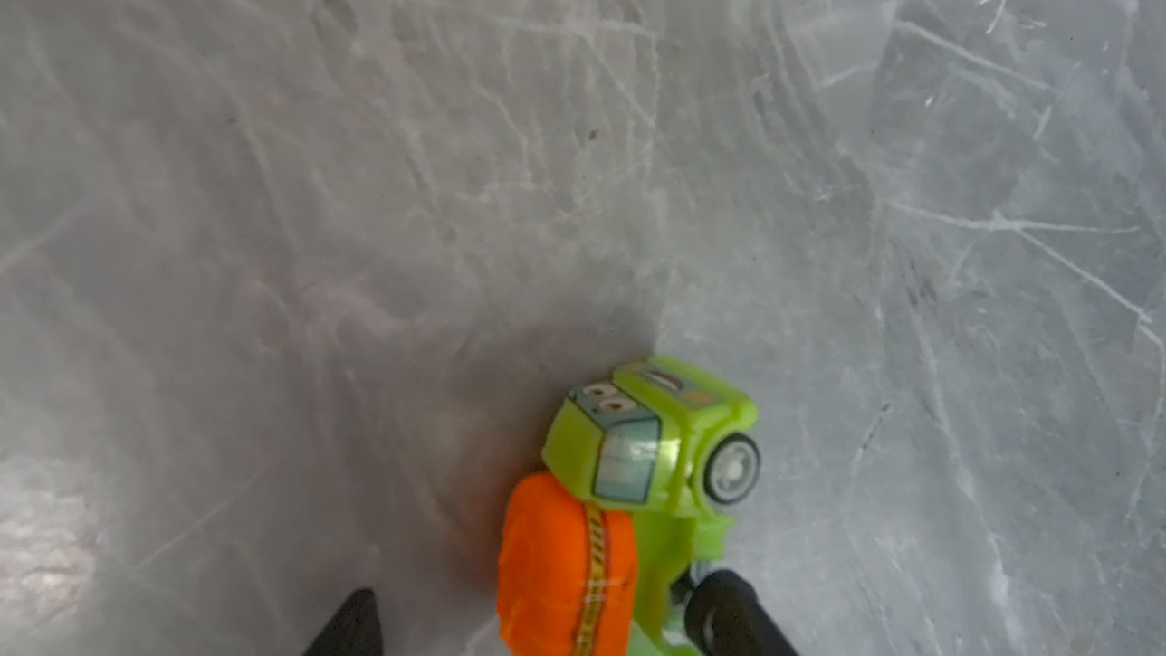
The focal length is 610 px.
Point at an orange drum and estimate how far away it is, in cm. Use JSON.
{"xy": [570, 557], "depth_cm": 9.2}
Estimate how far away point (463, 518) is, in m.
0.109
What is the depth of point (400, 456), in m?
0.103
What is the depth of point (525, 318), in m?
0.110
